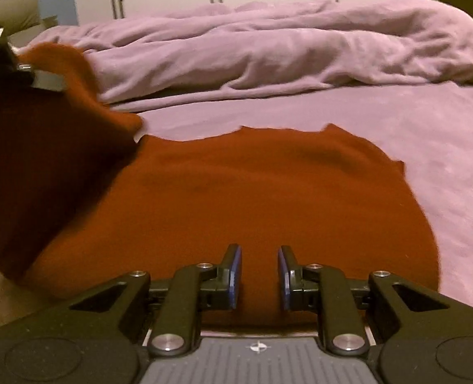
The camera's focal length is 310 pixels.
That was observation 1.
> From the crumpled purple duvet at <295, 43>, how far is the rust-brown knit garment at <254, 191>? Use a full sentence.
The actual distance between the crumpled purple duvet at <295, 43> and the rust-brown knit garment at <254, 191> is close to 41.0 centimetres.
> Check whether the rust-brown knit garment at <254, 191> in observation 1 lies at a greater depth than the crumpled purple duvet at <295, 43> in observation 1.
No
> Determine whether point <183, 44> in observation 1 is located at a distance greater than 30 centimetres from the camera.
Yes
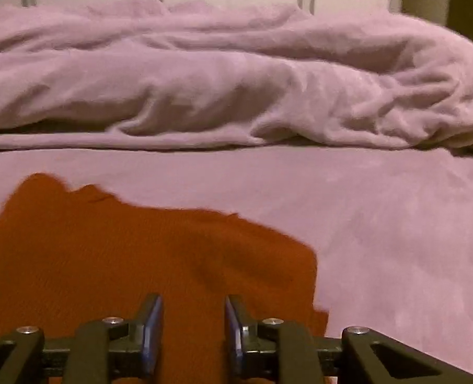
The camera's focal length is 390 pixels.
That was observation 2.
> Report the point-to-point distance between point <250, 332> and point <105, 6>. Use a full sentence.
Going straight from point <250, 332> to point <105, 6> covers 119.4 centimetres.
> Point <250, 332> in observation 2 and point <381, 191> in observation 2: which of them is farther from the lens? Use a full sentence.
Of the two, point <250, 332> in observation 2 and point <381, 191> in observation 2, the farther is point <381, 191> in observation 2.
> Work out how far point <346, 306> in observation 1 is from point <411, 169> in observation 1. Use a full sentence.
The segment joining point <346, 306> in observation 1 and point <411, 169> in observation 1 has a length of 26.5 centimetres.
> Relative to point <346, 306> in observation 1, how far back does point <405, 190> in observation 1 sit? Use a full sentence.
Compared with point <346, 306> in observation 1, point <405, 190> in observation 1 is farther from the lens by 15.2 centimetres.
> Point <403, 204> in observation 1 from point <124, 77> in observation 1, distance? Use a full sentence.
From point <403, 204> in observation 1 to point <124, 77> in observation 1 it is 55.1 centimetres.
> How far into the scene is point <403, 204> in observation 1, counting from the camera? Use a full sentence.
Seen from the camera, point <403, 204> in observation 1 lies at a depth of 20.8 centimetres.
